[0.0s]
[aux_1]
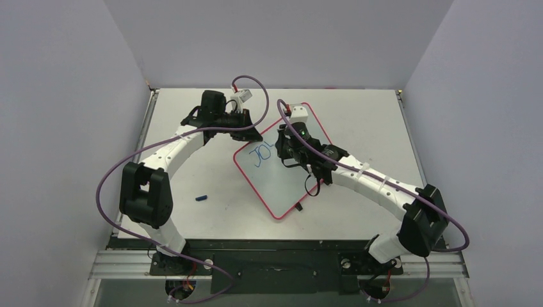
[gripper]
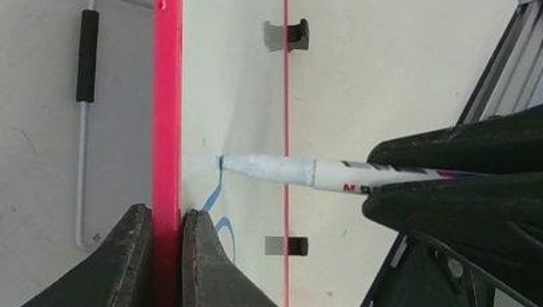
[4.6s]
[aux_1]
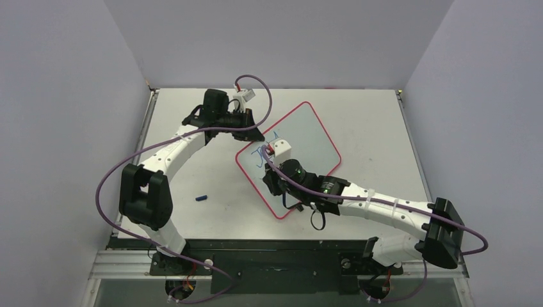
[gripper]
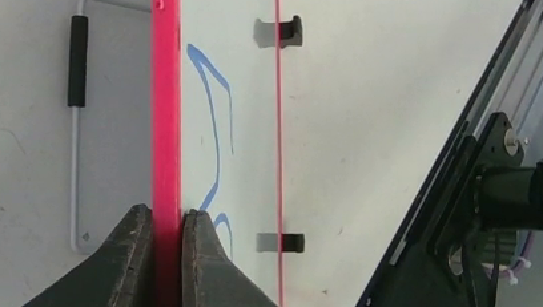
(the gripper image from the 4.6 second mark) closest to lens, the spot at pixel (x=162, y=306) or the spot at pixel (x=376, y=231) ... The spot at pixel (x=162, y=306)
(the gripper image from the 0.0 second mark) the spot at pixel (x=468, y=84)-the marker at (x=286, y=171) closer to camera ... The marker at (x=286, y=171)
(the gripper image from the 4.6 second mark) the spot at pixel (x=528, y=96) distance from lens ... 71.8 cm
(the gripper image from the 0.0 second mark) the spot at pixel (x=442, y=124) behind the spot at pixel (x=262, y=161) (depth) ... 40.9 cm
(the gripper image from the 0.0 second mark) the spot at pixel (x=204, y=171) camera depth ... 16.1 cm
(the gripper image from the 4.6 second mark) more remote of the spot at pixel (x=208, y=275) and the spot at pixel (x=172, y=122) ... The spot at pixel (x=172, y=122)
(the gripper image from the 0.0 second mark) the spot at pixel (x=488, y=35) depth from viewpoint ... 68.1 cm
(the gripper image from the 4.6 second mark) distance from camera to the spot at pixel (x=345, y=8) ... 49.7 cm
